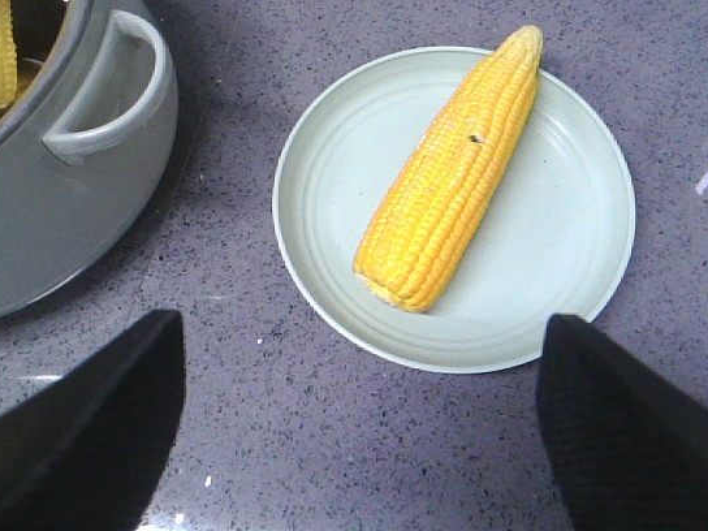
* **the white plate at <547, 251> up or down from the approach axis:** Down.
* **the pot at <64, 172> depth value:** 288 millimetres.
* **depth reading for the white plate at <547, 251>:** 357 millimetres.
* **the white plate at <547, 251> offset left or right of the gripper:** Right: 101 millimetres.
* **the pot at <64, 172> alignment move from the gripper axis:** Left: 132 millimetres, then down: 21 millimetres.
